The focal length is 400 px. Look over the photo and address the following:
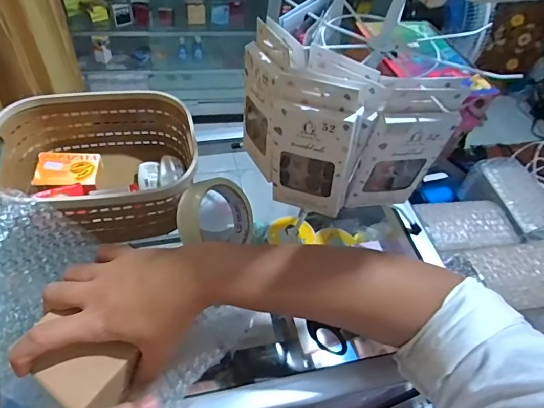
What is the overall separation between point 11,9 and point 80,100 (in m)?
0.893

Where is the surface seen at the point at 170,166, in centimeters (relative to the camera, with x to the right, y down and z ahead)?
(-13.1, -4.8, 50.3)

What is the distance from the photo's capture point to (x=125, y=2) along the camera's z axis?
1.600 m

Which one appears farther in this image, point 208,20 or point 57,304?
point 208,20

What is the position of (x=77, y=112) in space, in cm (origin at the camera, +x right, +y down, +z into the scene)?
(-24.1, -11.3, 47.4)

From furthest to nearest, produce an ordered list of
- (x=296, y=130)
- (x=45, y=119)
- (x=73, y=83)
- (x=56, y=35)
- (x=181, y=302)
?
(x=73, y=83)
(x=56, y=35)
(x=45, y=119)
(x=296, y=130)
(x=181, y=302)

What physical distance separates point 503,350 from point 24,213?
0.412m

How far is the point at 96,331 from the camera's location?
290mm

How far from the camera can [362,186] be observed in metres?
0.401

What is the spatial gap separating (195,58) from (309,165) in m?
1.647

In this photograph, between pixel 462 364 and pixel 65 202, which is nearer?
pixel 462 364

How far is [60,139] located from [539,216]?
71.5 cm

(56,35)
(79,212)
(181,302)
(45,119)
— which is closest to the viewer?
(181,302)

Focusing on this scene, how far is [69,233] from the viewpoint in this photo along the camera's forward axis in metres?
0.384

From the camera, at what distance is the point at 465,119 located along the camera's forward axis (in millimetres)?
621

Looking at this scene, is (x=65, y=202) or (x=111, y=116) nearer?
(x=65, y=202)

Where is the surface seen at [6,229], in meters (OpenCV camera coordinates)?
(-0.237, 0.023, 0.334)

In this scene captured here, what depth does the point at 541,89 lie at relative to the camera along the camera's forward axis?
8.122 feet

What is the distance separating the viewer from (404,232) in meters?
0.542

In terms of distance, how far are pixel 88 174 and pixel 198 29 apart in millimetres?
1486

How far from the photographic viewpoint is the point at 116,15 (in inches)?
64.01

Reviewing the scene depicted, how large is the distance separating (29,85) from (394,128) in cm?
117.6

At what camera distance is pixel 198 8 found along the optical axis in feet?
5.630
